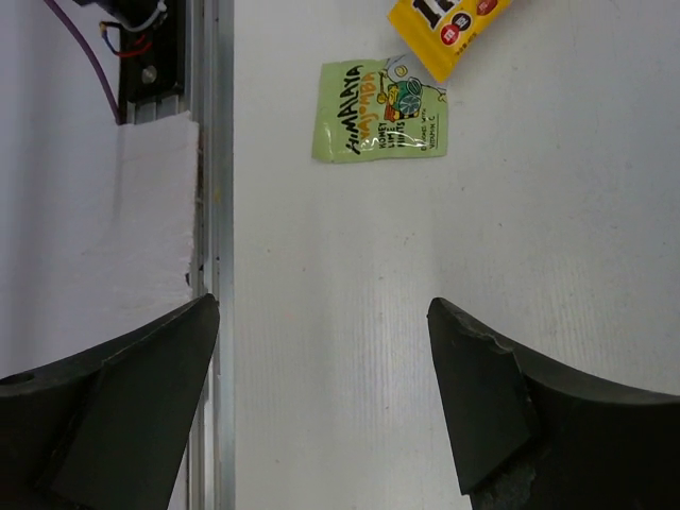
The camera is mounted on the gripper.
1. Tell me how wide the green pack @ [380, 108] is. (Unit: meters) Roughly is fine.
0.11 m
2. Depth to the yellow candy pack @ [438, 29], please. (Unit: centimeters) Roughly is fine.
28 cm
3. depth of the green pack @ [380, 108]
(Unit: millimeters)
328 mm
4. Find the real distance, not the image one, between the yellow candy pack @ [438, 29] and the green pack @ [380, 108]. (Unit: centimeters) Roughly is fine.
7 cm
